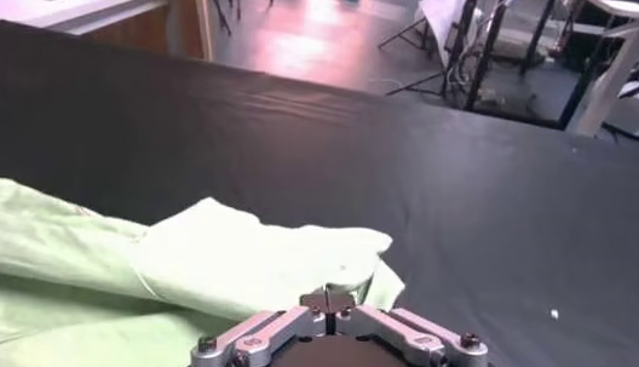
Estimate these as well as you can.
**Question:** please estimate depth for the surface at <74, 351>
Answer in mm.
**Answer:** 238

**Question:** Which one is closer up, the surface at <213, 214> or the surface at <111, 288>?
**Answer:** surface at <111, 288>

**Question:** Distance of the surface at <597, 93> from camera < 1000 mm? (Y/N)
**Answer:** N.

